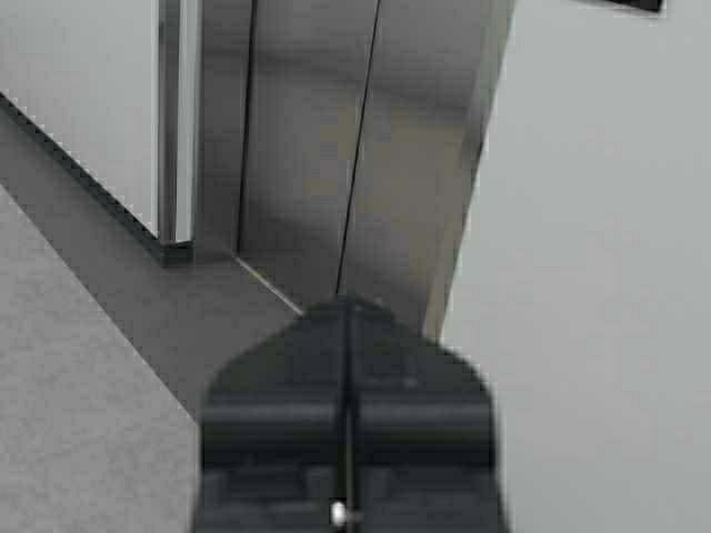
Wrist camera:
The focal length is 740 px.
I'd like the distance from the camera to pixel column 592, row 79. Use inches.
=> Approximately 42 inches.
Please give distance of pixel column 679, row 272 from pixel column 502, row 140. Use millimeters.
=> Roughly 362 millimeters.
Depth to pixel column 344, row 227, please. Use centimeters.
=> Somewhere near 203 centimeters.
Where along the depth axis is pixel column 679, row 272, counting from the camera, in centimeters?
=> The camera is 104 centimeters from pixel column 679, row 272.
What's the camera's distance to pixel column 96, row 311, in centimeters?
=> 216 centimeters, roughly.
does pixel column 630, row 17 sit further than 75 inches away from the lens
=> nope
